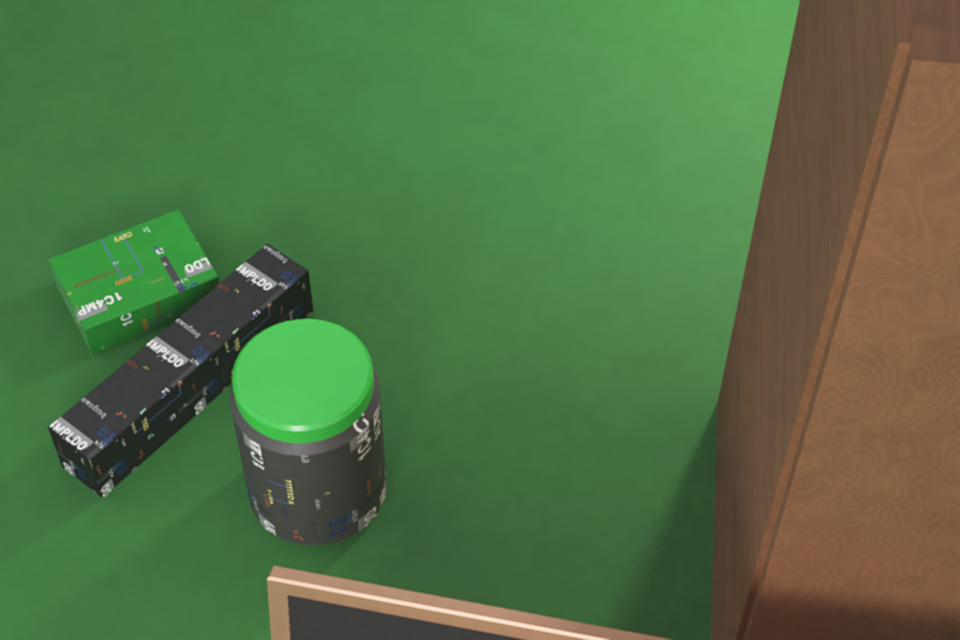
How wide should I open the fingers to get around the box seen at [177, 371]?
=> About 2.1 inches.
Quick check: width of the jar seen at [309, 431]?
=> I'd estimate 3.1 inches.
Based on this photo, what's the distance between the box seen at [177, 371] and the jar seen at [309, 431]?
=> Around 5.9 inches.
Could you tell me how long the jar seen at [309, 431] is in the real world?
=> Somewhere around 5.3 inches.
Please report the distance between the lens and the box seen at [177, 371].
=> Looks like 38.0 inches.
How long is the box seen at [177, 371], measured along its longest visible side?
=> Estimated 7.4 inches.
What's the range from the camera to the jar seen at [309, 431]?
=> 33.5 inches or so.
